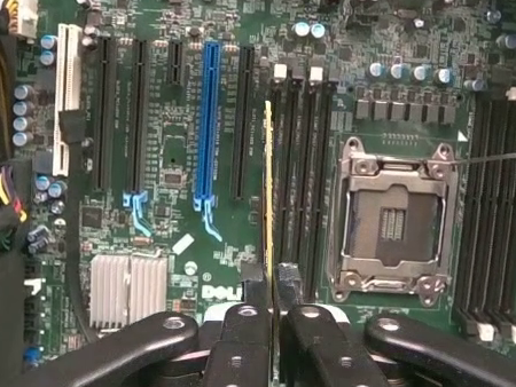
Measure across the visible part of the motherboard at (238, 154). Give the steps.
Real size ≈ 29.0 cm
Edge pixels: (25, 157), (514, 151)
Apparent size = sqrt((514 - 25)^2 + (157 - 151)^2) = 489 px
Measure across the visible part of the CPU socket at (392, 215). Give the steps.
Real size ≈ 8.2 cm
Edge pixels: (387, 292), (396, 158)
Apparent size = sqrt((396 - 387)^2 + (292 - 158)^2) = 134 px
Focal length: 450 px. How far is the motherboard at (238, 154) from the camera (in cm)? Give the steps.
Distance from the camera = focal length * real size / apparent size = 450 * 29.0 / 489 = 26.7 cm
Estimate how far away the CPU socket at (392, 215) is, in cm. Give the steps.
Distance from the camera = focal length * real size / apparent size = 450 * 8.2 / 134 = 27.5 cm
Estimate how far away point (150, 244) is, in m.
0.272
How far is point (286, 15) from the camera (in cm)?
26.3
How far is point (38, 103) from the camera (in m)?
0.264
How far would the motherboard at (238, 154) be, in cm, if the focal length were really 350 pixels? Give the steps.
Distance from the camera = focal length * real size / apparent size = 350 * 29.0 / 489 = 20.8 cm
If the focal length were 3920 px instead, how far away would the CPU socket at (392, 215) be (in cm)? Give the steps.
Distance from the camera = focal length * real size / apparent size = 3920 * 8.2 / 134 = 239.9 cm
